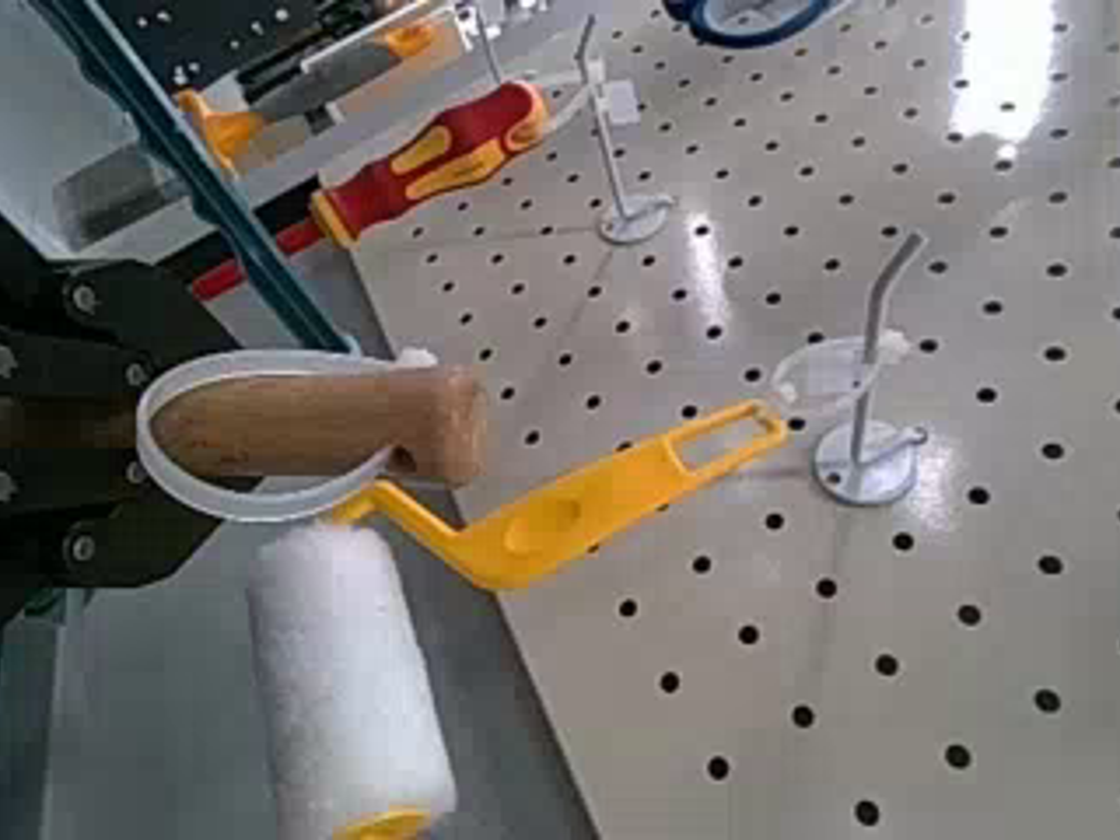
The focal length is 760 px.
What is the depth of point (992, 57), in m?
0.362
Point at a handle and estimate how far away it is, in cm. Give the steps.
Position in the image: (481, 131)
Opposite edges: (317, 219), (545, 105)
Apparent span = √((545 - 317)² + (219 - 105)²) = 255 px
Physical span ≈ 9.9 cm
Depth = focal length · physical span / apparent span = 760 · 9.9 / 255 = 29.5 cm
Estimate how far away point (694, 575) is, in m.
0.255
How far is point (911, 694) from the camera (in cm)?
21.5
